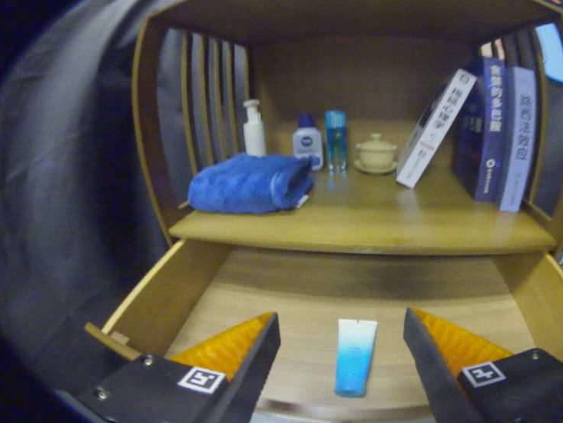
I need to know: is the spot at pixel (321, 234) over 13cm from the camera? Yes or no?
Yes
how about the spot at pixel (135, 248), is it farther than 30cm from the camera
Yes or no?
Yes
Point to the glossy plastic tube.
(356, 356)
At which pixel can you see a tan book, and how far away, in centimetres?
Can't see any tan book
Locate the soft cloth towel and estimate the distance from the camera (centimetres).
(250, 183), 33cm
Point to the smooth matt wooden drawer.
(305, 302)
